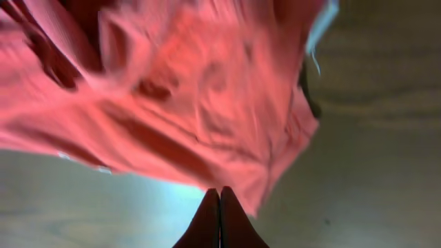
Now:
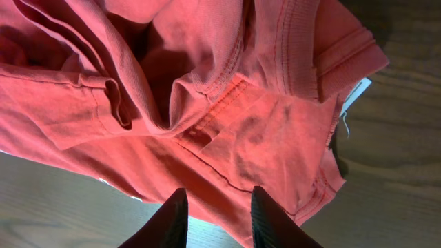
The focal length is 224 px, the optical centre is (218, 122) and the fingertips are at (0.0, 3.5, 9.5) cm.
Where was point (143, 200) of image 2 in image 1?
[113, 172]
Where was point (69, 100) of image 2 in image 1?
out of view
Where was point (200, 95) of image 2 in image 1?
[138, 32]
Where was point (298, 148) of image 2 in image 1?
[265, 92]
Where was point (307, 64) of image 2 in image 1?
out of view
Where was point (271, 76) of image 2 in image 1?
[221, 1]
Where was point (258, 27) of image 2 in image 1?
out of view
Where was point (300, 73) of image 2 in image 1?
out of view
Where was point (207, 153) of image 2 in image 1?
[170, 111]
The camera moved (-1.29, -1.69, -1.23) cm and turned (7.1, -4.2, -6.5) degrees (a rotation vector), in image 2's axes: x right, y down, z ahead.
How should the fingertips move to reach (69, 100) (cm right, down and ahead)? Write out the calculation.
Match in image 1: out of view, so can't triangulate
Depth by eye ≈ 17.1 cm
Right of the camera ≈ -11.5 cm
Down from the camera ≈ -1.8 cm
Offset = (right, down, depth) - fingertips = (-11.5, -1.8, 17.1) - (0.0, 3.5, 9.5) = (-11.5, -5.3, 7.6) cm
Is that point where the fingertips would close? no
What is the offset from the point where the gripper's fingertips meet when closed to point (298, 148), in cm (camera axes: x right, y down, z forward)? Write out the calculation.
Match in image 1: (265, 92)
Lens distortion: small
With the camera's turn undone = (265, 92) rotated by (-7.1, 4.2, 6.5) degrees = (284, 126)
Parallax in y = 126 - 148 = -22 px
Pixels from centre = 126 - 122 = 4 px
Depth = (focal length · move down - pixels from centre · move ahead) / parallax = (224 · (-1.69) - 4 · (-1.23)) / (-22) = (-378.56 - (-4.92)) / (-22) = -373.64 / (-22) = 17.0 cm
Right of the camera = (x - centre x) · depth / focal length = (298 - 218) · 17.0 / 224 = 6.1 cm
Down from the camera = (y - centre y) · depth / focal length = (148 - 122) · 17.0 / 224 = 2.0 cm
Offset = (right, down, depth) - fingertips = (6.1, 2.0, 17.0) - (0.0, 3.5, 9.5) = (6.1, -1.5, 7.5) cm
Is that point where the fingertips would close? no
